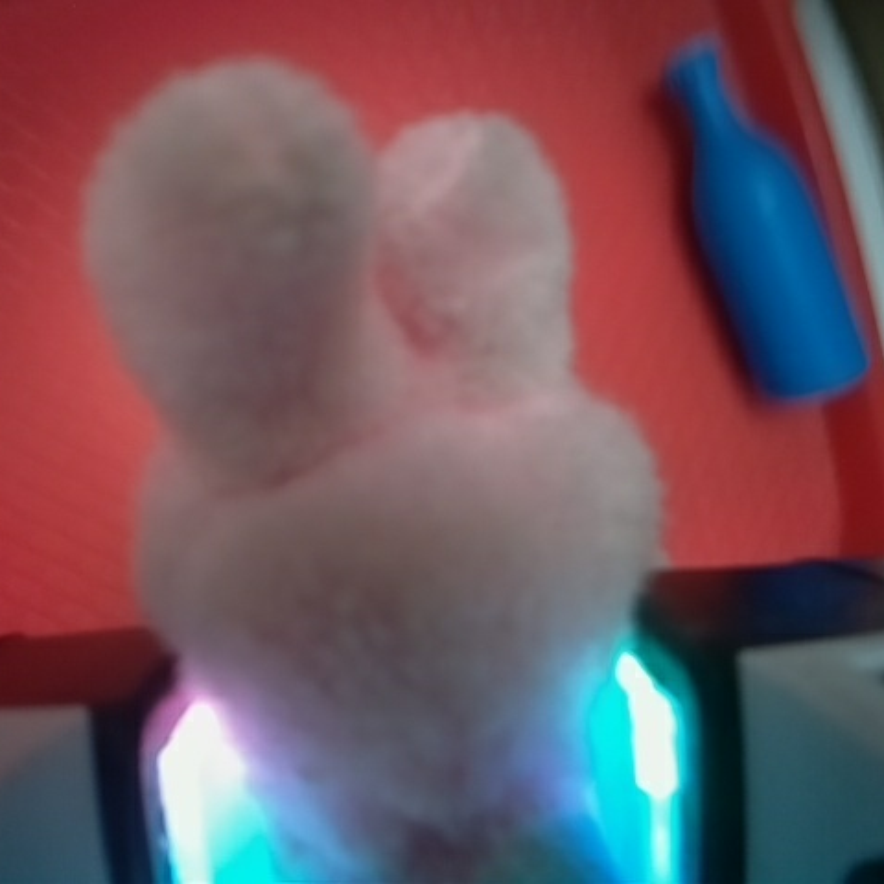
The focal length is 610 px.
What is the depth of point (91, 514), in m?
0.17
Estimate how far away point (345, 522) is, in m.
0.06
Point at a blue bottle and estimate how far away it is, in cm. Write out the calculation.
Position in the image: (767, 231)
Edges: (692, 45), (819, 401)
Span in pixels = √((819 − 692)² + (401 − 45)²) = 378 px
Real span ≈ 12.1 cm
Distance = focal length × real span ÷ span in pixels = 610 × 12.1 ÷ 378 = 19.5 cm
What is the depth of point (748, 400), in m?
0.20
